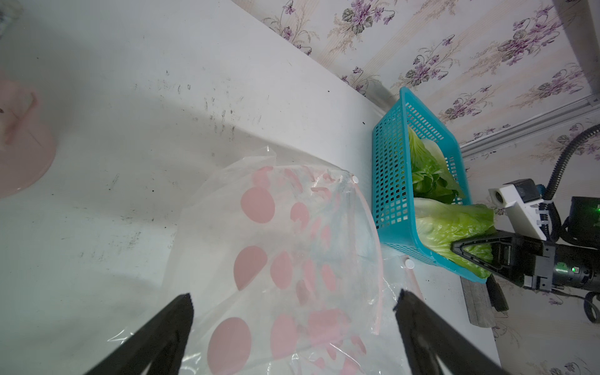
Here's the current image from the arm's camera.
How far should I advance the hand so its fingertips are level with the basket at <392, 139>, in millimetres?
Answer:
386 mm
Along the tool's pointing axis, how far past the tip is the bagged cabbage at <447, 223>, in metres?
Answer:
0.244 m
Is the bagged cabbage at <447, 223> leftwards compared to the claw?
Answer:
no
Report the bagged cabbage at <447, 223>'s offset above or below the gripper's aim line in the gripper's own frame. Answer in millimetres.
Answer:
down: 140 mm
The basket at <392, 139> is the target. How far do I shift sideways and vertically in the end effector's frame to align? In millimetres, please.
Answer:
right: 209 mm / down: 37 mm
